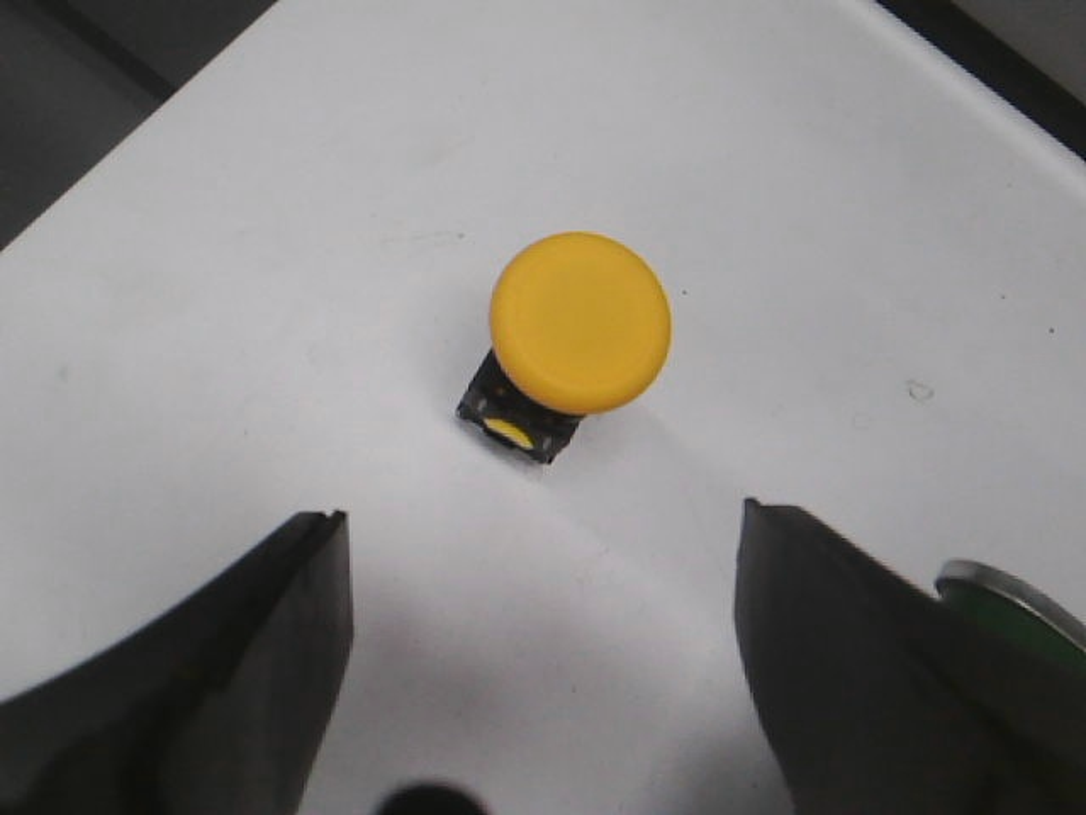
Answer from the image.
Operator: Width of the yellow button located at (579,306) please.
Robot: 3.7 cm
